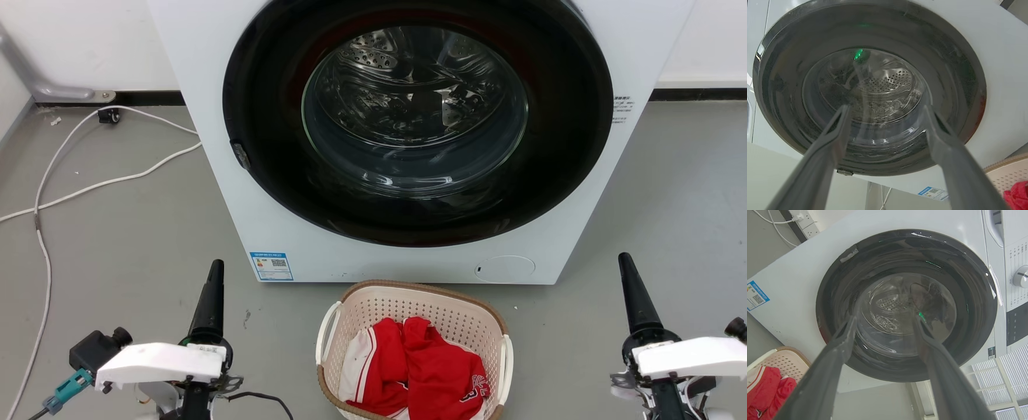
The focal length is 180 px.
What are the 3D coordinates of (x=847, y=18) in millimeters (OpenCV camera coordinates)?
(-64, -137, 282)

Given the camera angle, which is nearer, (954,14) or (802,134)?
(954,14)

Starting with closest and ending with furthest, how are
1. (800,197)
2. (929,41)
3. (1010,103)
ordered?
(800,197), (929,41), (1010,103)

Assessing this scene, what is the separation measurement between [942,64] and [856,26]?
16.6 cm

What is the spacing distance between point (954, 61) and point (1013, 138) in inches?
13.63

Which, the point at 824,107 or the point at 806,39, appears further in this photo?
the point at 824,107

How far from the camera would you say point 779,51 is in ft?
1.10

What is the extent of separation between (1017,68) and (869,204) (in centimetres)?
139.1

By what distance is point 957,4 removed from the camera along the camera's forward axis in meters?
0.30

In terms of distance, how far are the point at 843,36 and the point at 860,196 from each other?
1377 millimetres

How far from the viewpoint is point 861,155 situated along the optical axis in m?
0.54

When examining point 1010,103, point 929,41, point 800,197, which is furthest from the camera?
point 1010,103

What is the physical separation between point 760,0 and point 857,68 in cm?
22.9

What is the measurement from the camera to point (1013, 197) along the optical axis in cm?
45.6

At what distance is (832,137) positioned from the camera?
0.10m

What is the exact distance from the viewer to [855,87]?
0.47m

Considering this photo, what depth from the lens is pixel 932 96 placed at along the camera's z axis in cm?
41.1

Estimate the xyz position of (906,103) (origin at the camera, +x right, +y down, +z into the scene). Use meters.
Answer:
(0.048, -0.006, 0.492)

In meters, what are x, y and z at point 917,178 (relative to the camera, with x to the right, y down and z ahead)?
(0.101, 0.254, 0.640)

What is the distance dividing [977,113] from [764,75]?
455 millimetres

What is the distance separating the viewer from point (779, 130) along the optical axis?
46.4 cm

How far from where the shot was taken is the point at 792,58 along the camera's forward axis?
0.34m

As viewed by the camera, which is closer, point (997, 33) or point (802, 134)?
point (997, 33)
